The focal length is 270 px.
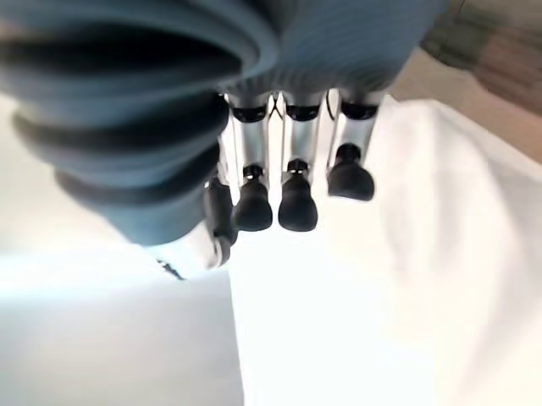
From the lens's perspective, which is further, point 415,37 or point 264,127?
point 264,127

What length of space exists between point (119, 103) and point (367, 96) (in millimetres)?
85

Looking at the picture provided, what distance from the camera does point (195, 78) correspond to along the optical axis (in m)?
0.06

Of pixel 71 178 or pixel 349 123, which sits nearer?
pixel 71 178

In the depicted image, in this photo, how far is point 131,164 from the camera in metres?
0.07

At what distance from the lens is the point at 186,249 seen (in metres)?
0.21

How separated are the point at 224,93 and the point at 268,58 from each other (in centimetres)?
2.5

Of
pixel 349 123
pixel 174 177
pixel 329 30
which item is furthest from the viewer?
pixel 349 123

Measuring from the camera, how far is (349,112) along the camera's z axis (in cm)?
12.0

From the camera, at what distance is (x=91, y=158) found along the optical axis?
70 millimetres

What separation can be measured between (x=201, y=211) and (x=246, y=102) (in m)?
0.07

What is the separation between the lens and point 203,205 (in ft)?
0.53

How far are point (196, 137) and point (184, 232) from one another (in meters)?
0.10

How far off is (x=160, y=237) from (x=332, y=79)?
0.374ft

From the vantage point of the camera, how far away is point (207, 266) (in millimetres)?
250

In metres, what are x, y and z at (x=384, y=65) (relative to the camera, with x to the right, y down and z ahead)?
(0.039, -0.046, 0.082)

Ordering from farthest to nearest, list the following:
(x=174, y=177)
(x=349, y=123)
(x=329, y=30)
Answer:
(x=349, y=123) → (x=174, y=177) → (x=329, y=30)

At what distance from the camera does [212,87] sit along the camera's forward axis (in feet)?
0.22

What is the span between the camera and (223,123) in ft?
0.26

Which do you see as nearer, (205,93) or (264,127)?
(205,93)

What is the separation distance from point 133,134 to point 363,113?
0.10 metres

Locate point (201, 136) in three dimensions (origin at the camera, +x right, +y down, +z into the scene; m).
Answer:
(-0.016, -0.022, 0.076)

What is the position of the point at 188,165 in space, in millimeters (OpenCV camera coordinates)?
(-23, -17, 90)
